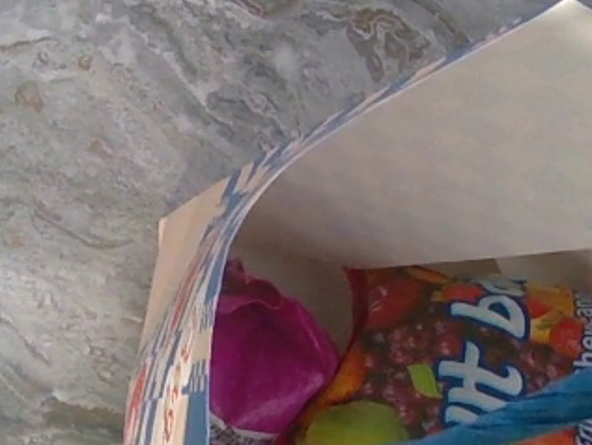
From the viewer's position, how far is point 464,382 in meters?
0.25

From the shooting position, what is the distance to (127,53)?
38.9cm

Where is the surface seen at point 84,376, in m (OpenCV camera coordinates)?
(-0.099, 0.072, 0.345)

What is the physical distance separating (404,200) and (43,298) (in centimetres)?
19.9

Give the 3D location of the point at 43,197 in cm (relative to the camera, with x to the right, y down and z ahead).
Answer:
(-12.2, -1.2, 35.8)

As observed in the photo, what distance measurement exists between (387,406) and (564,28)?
0.496 feet

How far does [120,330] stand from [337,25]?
0.714 feet

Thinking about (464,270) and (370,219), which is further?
(464,270)

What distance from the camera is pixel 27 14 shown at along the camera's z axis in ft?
1.23

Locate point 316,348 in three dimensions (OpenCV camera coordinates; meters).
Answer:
(0.007, 0.044, 0.256)

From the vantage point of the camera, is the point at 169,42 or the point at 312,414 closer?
the point at 312,414

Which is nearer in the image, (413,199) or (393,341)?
(413,199)

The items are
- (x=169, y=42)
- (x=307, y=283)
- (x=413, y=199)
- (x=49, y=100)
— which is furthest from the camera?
(x=169, y=42)

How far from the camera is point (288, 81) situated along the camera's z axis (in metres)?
0.42

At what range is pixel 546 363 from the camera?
257 millimetres

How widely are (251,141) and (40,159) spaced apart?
0.359 feet

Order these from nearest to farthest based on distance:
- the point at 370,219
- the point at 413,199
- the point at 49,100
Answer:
the point at 413,199
the point at 370,219
the point at 49,100

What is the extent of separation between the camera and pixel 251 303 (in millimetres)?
249

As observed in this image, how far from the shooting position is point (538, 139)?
165 millimetres

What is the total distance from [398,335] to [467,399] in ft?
0.12

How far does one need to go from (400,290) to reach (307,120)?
15.8 cm

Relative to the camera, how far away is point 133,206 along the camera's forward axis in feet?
1.22

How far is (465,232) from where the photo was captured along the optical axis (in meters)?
0.23
